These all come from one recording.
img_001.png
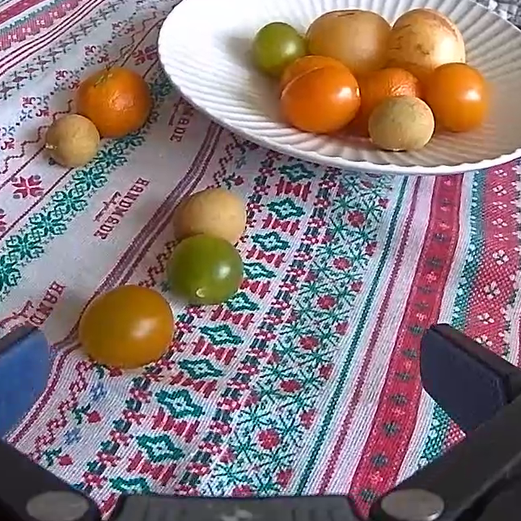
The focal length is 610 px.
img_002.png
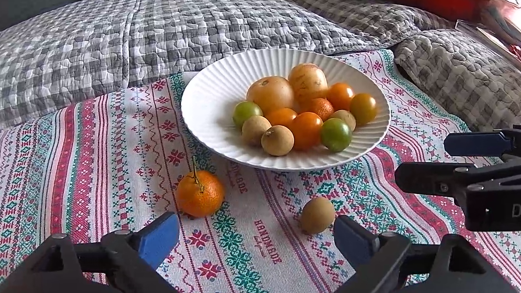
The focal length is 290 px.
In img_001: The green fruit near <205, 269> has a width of 2.8cm.
